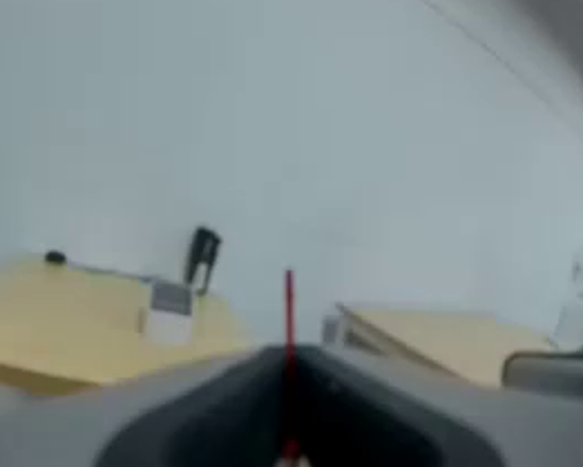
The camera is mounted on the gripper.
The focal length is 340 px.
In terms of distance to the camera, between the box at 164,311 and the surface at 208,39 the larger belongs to the surface at 208,39.
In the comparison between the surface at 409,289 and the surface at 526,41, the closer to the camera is the surface at 409,289.
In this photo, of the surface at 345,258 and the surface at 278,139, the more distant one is the surface at 345,258.
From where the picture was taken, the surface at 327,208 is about 1.20 m away.
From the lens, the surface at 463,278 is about 1.60 m away.
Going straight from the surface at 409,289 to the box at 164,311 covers 1.13 m.
